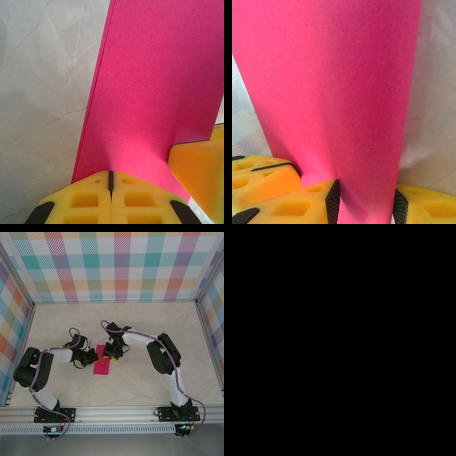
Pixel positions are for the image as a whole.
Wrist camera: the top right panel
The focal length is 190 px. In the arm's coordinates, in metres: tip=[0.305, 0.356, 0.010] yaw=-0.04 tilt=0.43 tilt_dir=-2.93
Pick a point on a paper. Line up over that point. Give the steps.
Paper: pixel (333, 97)
Spot straight below the gripper: (368, 190)
Gap right in the image ~ -0.012 m
Gap up in the image ~ 0.049 m
Image right, in the arm's axes = (cos(yaw), sin(yaw)) = (cos(-0.04), sin(-0.04)) = (0.999, -0.040)
Image up, in the arm's axes = (-sin(yaw), cos(yaw)) = (0.040, 0.999)
Move = gap right * image right + gap up * image up = -0.012 * (0.999, -0.040) + 0.049 * (0.040, 0.999) = (-0.010, 0.049) m
New position = tip + move = (0.305, 0.356) + (-0.010, 0.049) = (0.295, 0.405) m
Length of the move = sqrt((-0.010)**2 + 0.049**2) = 0.050 m
Already lined up (within 0.02 m)? 0.050 >= 0.02, so no
